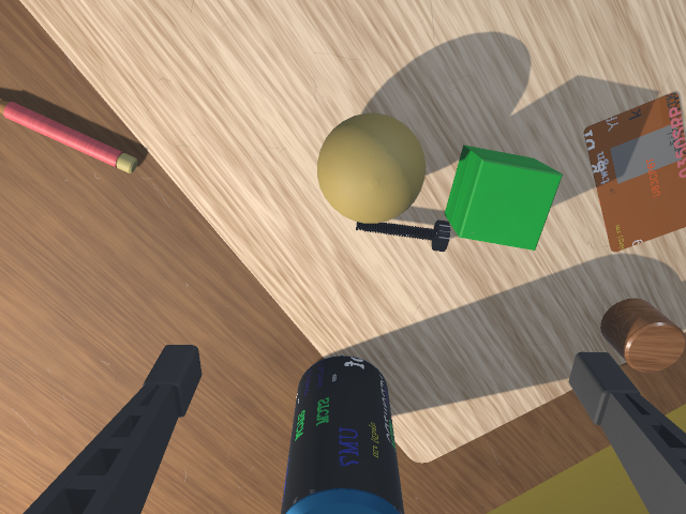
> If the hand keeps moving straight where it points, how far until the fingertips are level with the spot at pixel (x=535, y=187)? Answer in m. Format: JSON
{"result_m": 0.151}
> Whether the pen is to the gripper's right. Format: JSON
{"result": false}
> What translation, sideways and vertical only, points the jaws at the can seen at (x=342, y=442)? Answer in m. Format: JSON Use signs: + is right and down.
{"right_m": -0.012, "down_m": 0.132}
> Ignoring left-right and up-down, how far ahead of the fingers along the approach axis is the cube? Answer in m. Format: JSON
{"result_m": 0.151}
